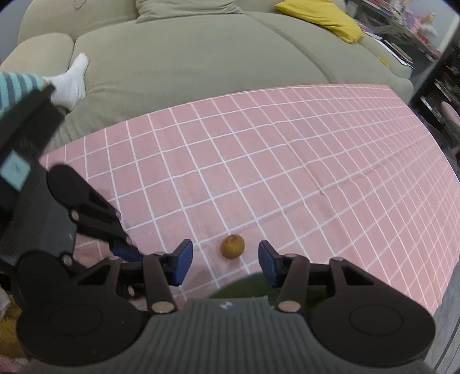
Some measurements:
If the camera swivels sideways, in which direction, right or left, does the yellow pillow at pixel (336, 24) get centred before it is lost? right
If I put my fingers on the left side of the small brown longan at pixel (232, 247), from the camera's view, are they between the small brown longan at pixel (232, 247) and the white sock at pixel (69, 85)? yes
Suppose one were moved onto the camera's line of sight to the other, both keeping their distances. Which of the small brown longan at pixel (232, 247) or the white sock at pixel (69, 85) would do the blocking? the small brown longan
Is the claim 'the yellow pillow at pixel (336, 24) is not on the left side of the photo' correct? yes
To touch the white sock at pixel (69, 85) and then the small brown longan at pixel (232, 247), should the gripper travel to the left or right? right
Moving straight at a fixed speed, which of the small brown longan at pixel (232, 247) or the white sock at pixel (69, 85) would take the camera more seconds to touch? the white sock
